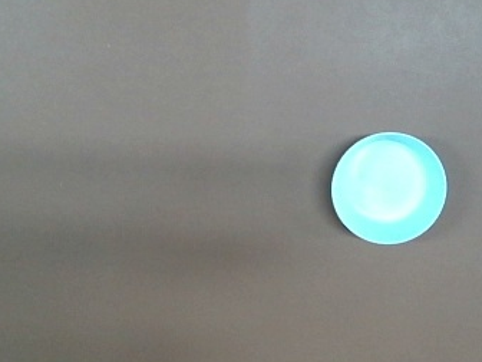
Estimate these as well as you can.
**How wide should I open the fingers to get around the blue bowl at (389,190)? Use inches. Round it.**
approx. 5 in

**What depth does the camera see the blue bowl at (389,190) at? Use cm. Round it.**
approx. 62 cm

